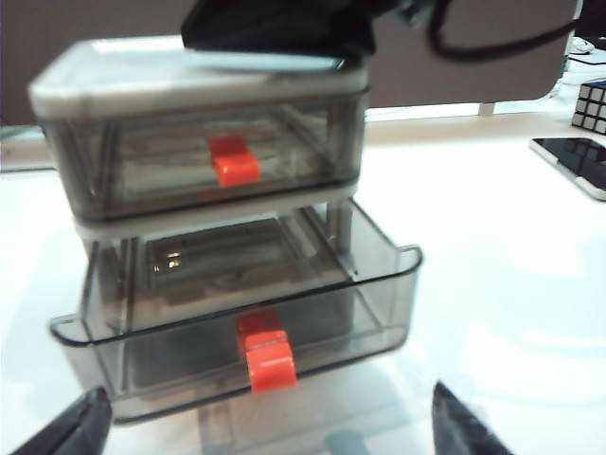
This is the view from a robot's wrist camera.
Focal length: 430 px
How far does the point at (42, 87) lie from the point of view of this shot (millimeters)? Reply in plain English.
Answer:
The image puts the point at (42, 87) at a depth of 153 millimeters.
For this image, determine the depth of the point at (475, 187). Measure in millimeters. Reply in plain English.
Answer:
The point at (475, 187) sits 459 millimeters from the camera.
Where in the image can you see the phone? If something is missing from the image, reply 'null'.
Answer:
(573, 161)
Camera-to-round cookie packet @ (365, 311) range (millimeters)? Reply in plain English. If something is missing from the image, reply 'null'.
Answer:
null
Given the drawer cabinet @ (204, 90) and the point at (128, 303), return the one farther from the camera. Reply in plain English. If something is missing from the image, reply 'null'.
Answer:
Of the two, the drawer cabinet @ (204, 90) and the point at (128, 303), the farther is the point at (128, 303).
